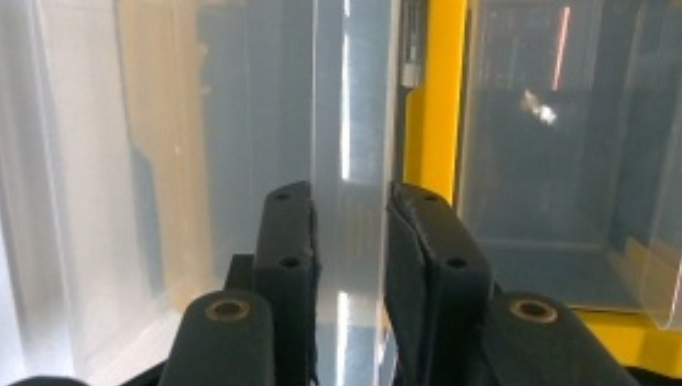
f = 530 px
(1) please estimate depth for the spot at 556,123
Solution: 222 millimetres or so.
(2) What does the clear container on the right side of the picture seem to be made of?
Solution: Clear plastic
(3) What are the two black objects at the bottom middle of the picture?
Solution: They are the two fingers of your gripper.
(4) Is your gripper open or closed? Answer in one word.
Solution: Open
